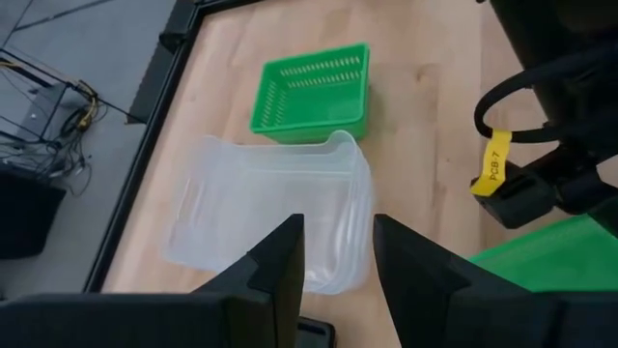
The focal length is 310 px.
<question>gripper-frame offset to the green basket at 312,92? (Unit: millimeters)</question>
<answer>left: 11, up: 14 and forward: 386</answer>
